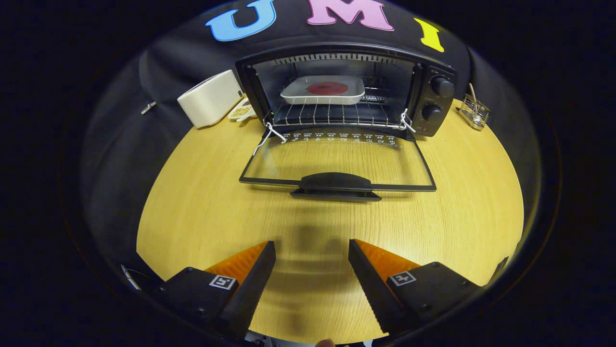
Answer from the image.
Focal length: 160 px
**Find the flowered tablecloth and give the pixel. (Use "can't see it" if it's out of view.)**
can't see it

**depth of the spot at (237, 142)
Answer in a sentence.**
The estimated depth of the spot at (237, 142) from the camera is 0.329 meters.

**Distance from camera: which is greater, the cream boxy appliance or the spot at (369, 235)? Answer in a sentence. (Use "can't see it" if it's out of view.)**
Of the cream boxy appliance and the spot at (369, 235), the one with the larger depth is the cream boxy appliance.

